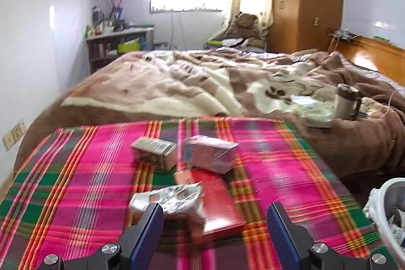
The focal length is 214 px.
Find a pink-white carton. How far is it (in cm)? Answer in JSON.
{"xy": [211, 152], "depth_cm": 28.9}
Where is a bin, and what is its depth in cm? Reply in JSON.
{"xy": [389, 189], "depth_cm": 29.9}
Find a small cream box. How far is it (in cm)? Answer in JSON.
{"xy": [153, 150], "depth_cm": 30.6}
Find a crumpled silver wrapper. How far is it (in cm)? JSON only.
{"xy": [171, 201], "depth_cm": 22.1}
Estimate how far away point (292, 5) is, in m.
1.696
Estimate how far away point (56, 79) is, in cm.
133.0
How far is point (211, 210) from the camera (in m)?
0.236
